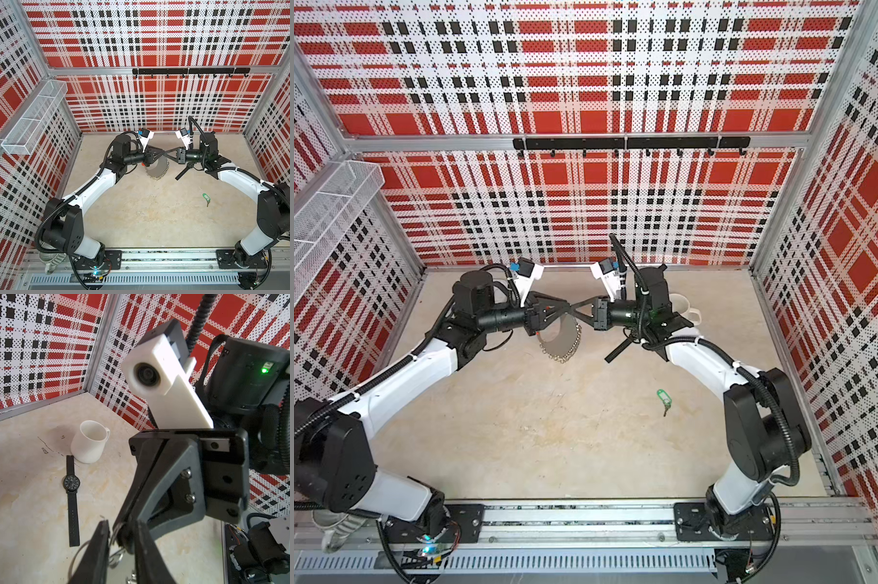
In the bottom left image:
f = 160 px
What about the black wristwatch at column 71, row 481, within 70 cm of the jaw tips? Yep
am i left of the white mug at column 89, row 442 Nope
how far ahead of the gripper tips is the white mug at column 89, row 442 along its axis 31.5 cm
